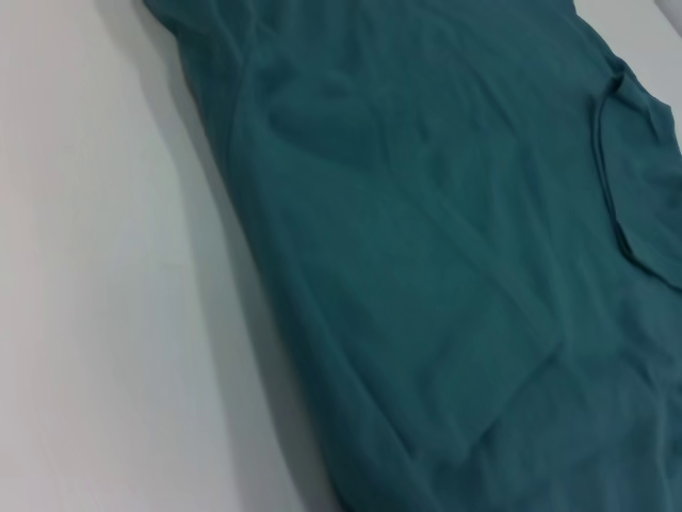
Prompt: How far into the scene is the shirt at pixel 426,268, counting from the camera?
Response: Approximately 11.4 inches.

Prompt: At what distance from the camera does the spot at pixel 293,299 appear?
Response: 9.1 inches.

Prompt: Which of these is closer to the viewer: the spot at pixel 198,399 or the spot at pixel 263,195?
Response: The spot at pixel 198,399 is nearer.

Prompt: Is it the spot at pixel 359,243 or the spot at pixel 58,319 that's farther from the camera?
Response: The spot at pixel 359,243 lies farther out.

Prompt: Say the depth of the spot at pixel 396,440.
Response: Looks like 8.9 inches.

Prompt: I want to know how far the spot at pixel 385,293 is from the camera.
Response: 10.4 inches, roughly.

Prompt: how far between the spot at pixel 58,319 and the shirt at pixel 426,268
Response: Straight line: 6.2 inches.

